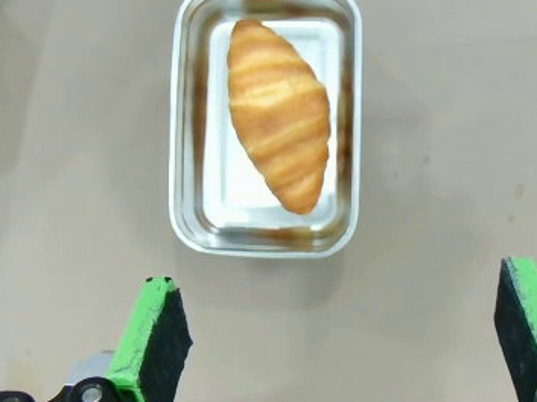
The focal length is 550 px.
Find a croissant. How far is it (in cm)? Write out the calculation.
Position in the image: (277, 96)
Edge pixels: (279, 35), (279, 200)
Size in pixels = 200 - 35 = 165 px
Physical size ~ 11.8 cm
Distance from the camera = focal length * physical size / size in pixels = 550 * 11.8 / 165 = 39.3 cm
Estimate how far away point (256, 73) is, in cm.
37.3
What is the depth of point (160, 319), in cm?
11.7
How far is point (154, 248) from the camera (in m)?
0.417
